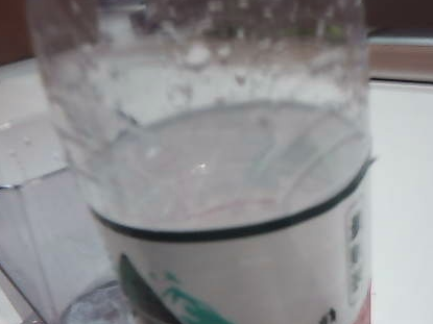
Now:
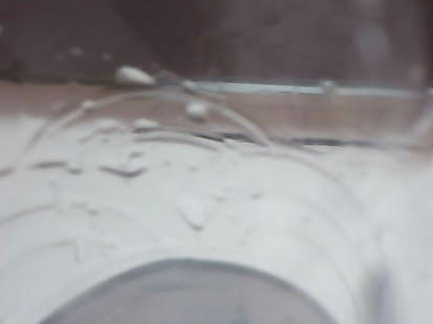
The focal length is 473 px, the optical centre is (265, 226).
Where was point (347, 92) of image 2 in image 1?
out of view
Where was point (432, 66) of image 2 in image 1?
out of view
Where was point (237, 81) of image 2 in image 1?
out of view
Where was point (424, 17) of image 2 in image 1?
out of view
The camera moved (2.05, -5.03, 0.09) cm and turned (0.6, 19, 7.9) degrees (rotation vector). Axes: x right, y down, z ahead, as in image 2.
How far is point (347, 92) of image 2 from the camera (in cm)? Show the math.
In image 1: out of view, so can't triangulate
Depth by eye ~ 56.5 cm
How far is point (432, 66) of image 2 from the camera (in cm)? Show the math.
In image 1: out of view, so can't triangulate
Depth by eye ~ 52.3 cm
